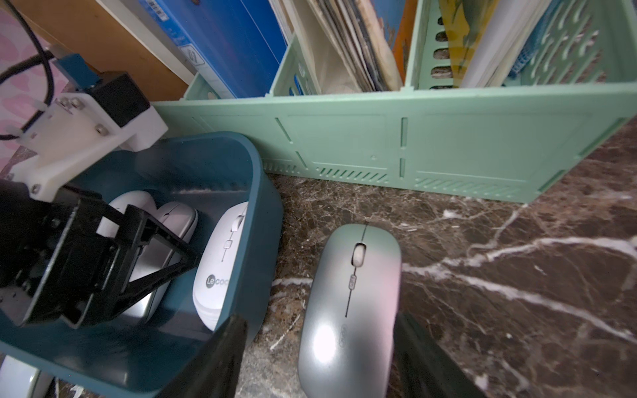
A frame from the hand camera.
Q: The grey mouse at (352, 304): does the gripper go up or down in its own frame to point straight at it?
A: down
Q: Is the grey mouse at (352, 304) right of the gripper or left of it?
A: right
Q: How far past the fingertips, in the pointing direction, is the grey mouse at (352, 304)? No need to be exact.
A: ~35 mm
